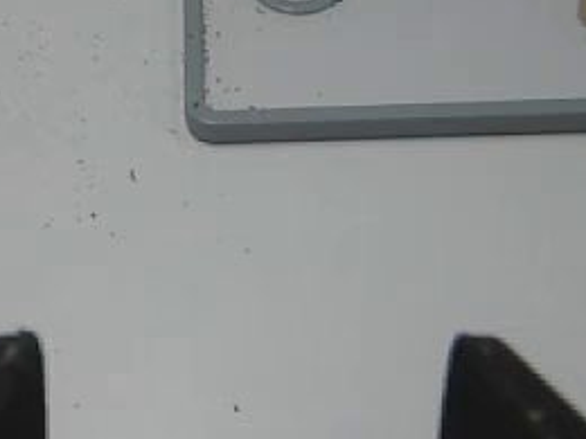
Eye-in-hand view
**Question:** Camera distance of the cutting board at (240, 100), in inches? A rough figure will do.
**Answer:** 16in.

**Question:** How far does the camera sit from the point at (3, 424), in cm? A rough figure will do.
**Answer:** 10cm.

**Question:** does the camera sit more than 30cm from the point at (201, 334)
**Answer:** Yes.

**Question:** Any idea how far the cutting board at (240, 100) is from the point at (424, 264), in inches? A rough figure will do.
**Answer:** 4in.

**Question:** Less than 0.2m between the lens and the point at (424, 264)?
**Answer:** No.

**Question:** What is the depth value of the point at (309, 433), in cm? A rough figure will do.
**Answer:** 35cm.

